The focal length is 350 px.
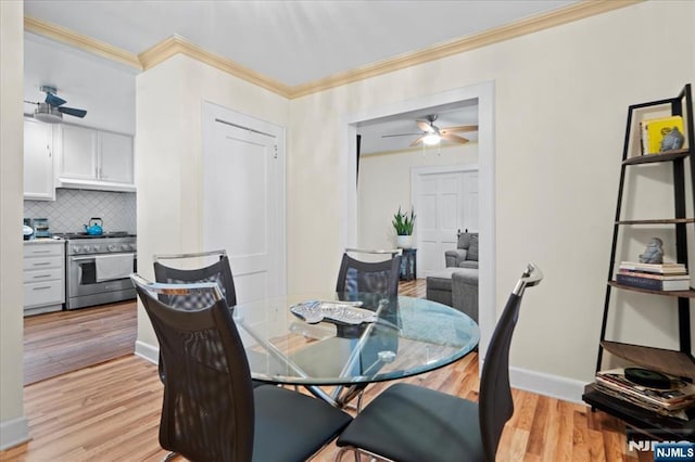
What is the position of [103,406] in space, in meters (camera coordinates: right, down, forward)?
(-1.49, 1.07, 2.13)

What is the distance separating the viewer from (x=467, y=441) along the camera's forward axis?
41.1 inches

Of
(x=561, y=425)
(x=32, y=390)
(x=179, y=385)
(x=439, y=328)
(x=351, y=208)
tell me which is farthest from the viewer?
(x=351, y=208)

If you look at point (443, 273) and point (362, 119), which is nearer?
point (362, 119)

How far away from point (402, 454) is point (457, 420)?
0.25 m

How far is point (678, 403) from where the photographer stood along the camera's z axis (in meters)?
1.67

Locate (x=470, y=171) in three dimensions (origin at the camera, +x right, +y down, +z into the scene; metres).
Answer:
(2.21, -1.06, 6.26)

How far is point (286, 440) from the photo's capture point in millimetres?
1046

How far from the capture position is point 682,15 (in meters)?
1.91

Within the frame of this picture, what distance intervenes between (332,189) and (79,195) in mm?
4182

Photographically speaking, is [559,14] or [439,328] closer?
[439,328]

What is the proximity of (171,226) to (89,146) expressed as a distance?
3.36 meters

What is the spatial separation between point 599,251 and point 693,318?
21.1 inches

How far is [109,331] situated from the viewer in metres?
3.62

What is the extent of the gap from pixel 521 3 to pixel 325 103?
1.79m

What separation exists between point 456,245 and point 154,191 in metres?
5.09

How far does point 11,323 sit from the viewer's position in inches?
70.1

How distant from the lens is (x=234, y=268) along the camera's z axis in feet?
10.1

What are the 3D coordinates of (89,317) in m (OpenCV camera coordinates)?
(-3.08, 1.03, 4.18)

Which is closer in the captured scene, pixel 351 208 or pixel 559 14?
pixel 559 14

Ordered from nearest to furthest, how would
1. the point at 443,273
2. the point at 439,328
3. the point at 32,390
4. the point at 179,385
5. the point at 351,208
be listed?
1. the point at 179,385
2. the point at 439,328
3. the point at 32,390
4. the point at 351,208
5. the point at 443,273

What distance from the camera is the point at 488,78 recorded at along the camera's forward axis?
2.52 metres

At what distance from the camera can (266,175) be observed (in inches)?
134
